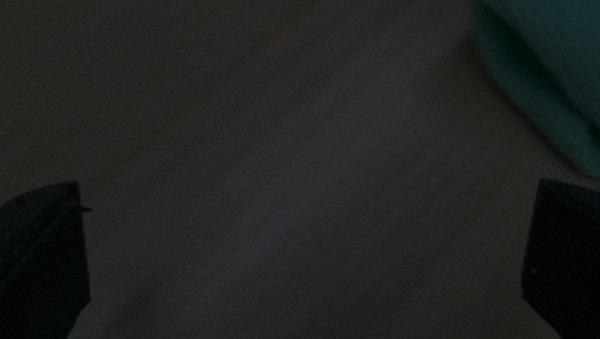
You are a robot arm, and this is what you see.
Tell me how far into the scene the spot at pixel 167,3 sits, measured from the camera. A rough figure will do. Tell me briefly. It's 16cm away.
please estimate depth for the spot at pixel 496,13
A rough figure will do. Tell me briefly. Its depth is about 16cm.
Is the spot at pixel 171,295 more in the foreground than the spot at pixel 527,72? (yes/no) yes
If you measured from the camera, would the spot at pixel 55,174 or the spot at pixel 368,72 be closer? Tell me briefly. Pretty sure it's the spot at pixel 55,174.
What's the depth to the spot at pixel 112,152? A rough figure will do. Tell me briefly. Looks like 14cm.
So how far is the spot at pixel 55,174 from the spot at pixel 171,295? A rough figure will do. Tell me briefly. 5cm or so.
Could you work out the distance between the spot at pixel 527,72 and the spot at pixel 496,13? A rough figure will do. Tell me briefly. Approximately 2cm.
